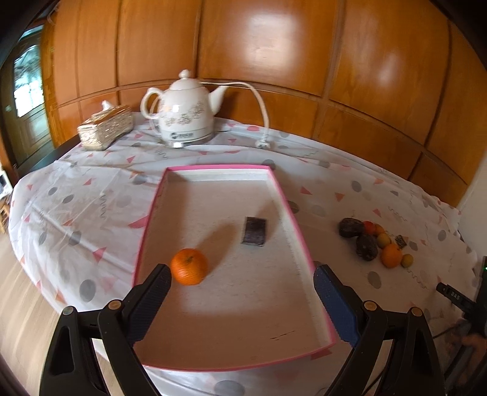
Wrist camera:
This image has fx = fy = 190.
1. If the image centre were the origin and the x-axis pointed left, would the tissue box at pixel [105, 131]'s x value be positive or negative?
positive
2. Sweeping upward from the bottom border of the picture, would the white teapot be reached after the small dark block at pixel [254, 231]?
yes
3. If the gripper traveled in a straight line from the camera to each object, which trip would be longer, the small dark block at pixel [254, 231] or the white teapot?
the white teapot
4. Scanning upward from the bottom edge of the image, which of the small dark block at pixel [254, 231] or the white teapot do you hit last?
the white teapot
